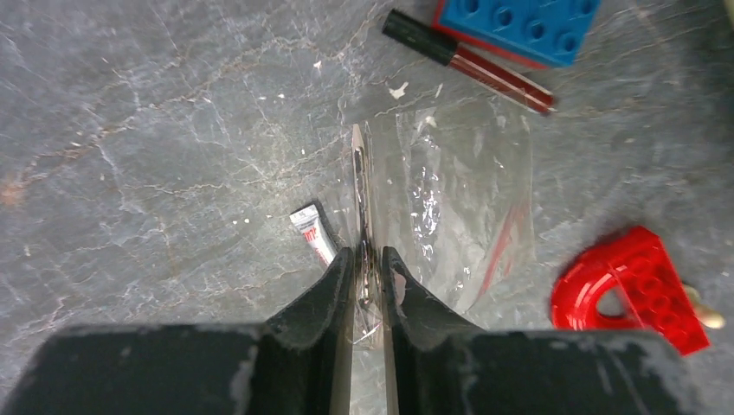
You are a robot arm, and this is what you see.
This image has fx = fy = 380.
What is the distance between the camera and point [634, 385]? 31 millimeters
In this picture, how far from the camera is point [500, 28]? 163 millimeters
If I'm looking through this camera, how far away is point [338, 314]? 83 millimeters
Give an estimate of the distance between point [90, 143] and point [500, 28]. 225 millimeters
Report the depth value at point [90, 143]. 210 millimeters
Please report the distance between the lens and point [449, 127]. 216 millimeters
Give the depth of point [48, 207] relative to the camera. 220 millimeters
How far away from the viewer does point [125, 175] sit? 216 millimeters
